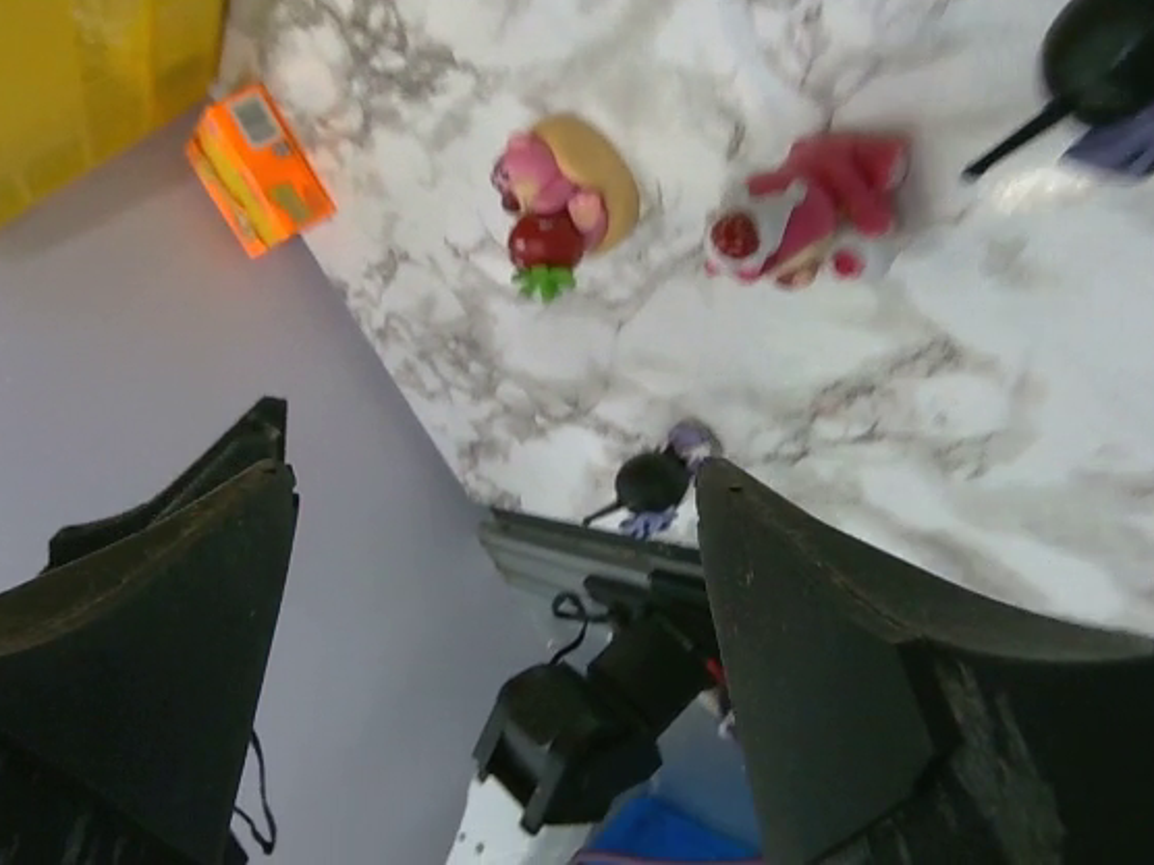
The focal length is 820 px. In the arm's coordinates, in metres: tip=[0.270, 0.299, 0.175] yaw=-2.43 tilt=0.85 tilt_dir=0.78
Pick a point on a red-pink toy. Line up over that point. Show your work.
Red-pink toy: pixel (804, 216)
Where the gripper would land: (964, 114)
Gap right in the picture ≈ -0.015 m
Gap up in the picture ≈ -0.022 m
Picture right, in the arm's axes = (cos(yaw), sin(yaw)) = (cos(-2.43), sin(-2.43)) = (-0.757, -0.653)
Picture up, in the arm's axes = (-sin(yaw), cos(yaw)) = (0.653, -0.757)
Move = gap right × picture right + gap up × picture up = -0.015 × (-0.757, -0.653) + (-0.022) × (0.653, -0.757) = (-0.003, 0.026) m
Goal = tip + move = (0.270, 0.299) + (-0.003, 0.026) = (0.267, 0.325) m
Distance to move = √((-0.003)² + 0.026²) = 0.026 m
Lined up before moving (within 0.02 m)? 0.026 ≥ 0.02, so no
